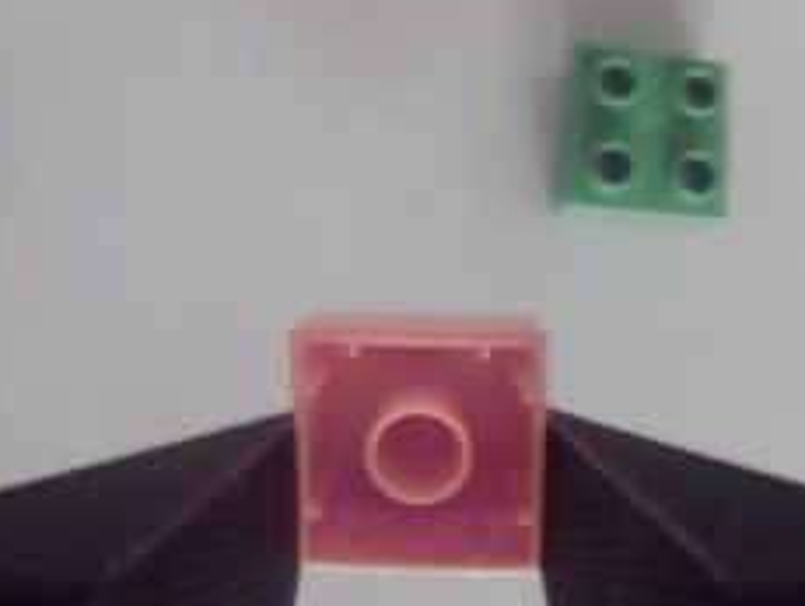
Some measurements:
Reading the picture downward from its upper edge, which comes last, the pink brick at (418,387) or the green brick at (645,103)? the pink brick
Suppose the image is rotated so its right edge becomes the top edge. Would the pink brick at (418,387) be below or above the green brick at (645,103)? below
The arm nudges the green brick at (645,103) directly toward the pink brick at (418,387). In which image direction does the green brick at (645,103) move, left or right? left
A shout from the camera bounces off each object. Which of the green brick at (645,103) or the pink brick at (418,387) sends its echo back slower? the green brick
